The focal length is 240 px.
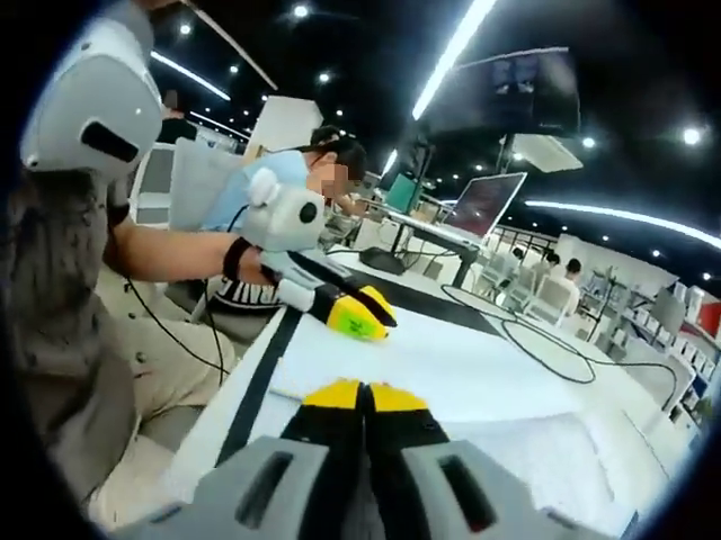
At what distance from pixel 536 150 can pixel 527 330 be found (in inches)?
127.30

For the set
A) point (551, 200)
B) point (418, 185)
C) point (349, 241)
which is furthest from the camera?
point (551, 200)

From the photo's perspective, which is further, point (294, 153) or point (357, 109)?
point (357, 109)

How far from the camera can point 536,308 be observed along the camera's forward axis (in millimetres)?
2259

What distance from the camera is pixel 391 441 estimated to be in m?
0.060

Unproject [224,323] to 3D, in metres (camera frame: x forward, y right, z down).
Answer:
(0.614, -0.427, 0.157)

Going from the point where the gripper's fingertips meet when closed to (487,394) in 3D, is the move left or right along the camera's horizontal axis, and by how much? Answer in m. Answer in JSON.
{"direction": "right", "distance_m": 0.094}

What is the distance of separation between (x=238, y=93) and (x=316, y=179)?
17.979ft

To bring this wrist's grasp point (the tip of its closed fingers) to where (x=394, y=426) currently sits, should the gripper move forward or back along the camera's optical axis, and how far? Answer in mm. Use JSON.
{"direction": "back", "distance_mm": 59}

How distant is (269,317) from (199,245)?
52.0 cm

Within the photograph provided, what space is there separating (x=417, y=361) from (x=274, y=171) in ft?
2.251

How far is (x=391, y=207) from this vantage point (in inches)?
64.71

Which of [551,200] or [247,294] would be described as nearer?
[247,294]

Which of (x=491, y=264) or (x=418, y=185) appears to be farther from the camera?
(x=491, y=264)

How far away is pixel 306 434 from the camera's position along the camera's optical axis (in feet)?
0.202

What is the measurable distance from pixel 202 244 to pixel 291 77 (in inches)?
183.42

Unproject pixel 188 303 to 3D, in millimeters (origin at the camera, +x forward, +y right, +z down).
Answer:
(585, -555, 98)

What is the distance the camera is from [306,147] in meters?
0.768

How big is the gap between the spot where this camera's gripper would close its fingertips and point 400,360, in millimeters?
61

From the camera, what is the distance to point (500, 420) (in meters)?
0.132

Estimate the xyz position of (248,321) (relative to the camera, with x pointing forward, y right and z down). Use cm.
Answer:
(65.9, -36.4, 15.3)

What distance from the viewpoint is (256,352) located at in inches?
5.26

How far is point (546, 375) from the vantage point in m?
0.244

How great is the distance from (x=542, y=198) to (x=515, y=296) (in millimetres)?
2509

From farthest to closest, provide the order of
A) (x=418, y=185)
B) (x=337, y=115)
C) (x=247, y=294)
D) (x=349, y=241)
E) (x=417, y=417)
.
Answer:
(x=337, y=115) → (x=349, y=241) → (x=418, y=185) → (x=247, y=294) → (x=417, y=417)

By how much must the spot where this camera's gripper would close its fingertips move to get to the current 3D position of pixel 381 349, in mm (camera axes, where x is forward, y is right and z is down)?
(63, 2, 10)

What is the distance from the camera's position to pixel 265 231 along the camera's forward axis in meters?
0.205
